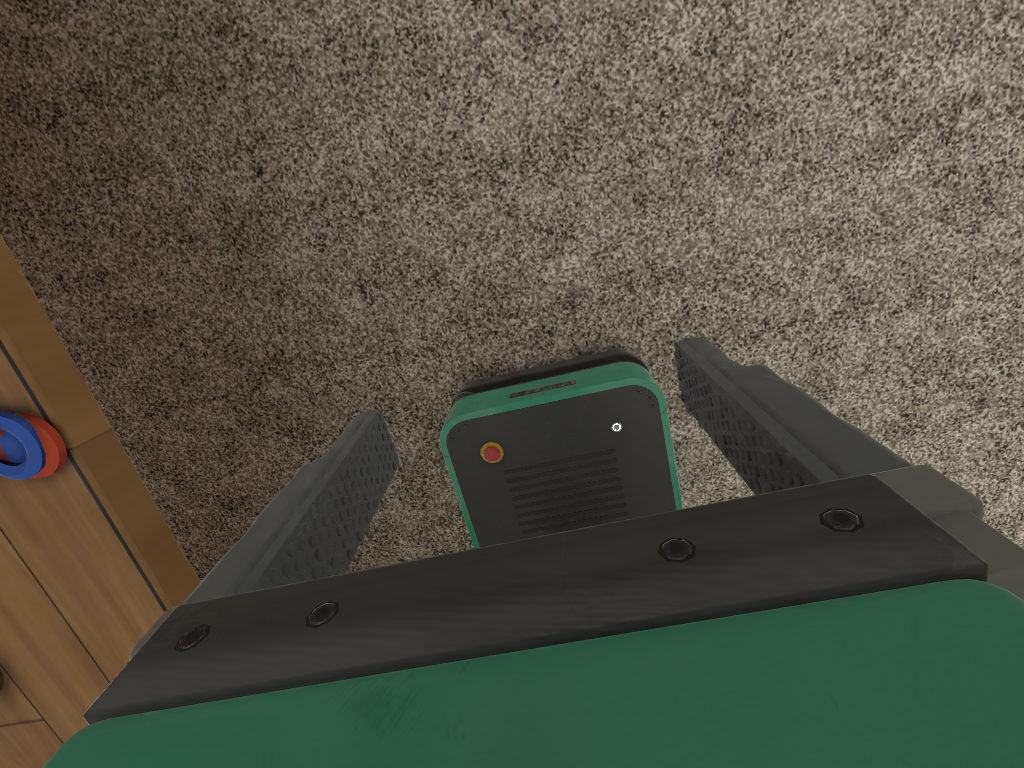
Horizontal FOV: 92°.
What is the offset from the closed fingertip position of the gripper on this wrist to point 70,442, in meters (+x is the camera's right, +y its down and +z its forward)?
(-0.442, 0.050, 0.300)

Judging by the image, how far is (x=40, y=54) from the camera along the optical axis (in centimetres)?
102.8

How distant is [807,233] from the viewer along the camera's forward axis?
1079mm

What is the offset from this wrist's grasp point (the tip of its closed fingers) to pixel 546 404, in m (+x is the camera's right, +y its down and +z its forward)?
(0.062, 0.033, 0.788)

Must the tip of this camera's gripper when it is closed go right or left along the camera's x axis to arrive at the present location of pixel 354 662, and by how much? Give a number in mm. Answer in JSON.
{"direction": "left", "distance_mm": 26}

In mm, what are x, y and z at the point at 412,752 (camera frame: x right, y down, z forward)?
(-10, 36, 48)

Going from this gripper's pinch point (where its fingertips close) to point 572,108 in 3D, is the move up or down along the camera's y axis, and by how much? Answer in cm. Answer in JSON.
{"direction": "up", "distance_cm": 57.8}

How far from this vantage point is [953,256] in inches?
42.58

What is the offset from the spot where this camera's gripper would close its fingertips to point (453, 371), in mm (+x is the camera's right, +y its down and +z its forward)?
(-153, -39, 1043)

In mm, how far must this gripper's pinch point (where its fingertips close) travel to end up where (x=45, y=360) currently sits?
546

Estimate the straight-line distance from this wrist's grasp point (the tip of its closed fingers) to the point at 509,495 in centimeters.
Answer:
89.4

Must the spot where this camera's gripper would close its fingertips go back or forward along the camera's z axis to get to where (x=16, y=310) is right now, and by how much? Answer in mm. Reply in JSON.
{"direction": "forward", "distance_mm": 277}

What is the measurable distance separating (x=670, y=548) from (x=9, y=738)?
0.982 meters

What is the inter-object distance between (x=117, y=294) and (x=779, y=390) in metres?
1.507

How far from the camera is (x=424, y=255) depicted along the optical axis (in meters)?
1.134

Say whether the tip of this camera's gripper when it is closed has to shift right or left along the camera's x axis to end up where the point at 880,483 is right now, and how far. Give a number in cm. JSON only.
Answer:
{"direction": "right", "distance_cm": 4.3}

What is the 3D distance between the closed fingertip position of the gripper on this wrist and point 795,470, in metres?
0.102

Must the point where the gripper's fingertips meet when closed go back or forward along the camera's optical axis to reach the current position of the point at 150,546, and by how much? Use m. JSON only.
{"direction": "forward", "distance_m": 0.358}

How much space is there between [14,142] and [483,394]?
3.876ft

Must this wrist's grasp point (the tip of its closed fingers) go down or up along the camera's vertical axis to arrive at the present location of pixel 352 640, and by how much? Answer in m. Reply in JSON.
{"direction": "down", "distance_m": 0.025}
